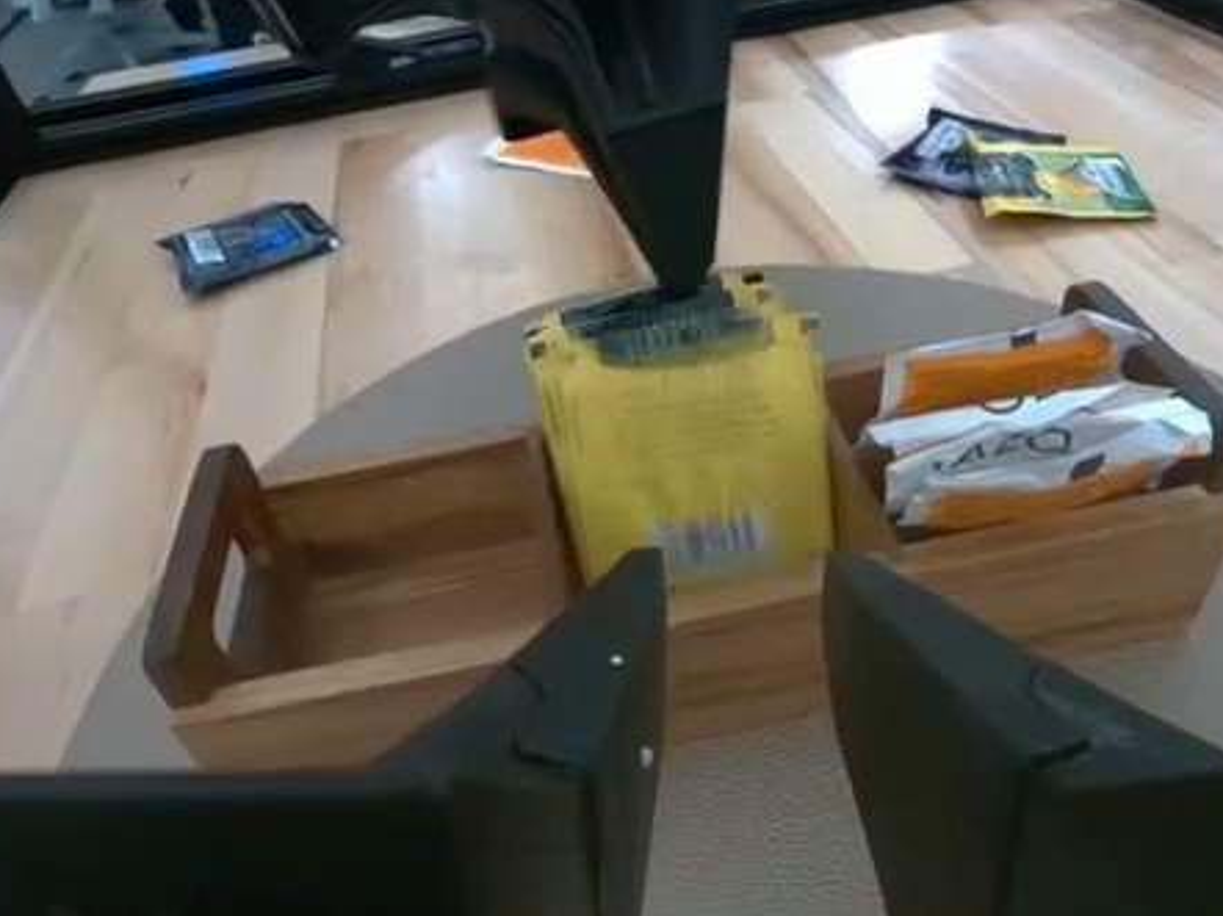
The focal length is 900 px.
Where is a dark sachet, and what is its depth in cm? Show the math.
Pixel: (272, 236)
Edges: (178, 267), (325, 218)
Size in pixels = √((325 - 178)² + (267 - 218)²) = 155 px
Actual size ≈ 7.3 cm
Distance = focal length · actual size / size in pixels = 900 · 7.3 / 155 = 42.4 cm
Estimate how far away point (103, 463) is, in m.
0.332
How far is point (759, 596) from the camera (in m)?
0.197
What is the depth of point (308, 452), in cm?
32.4
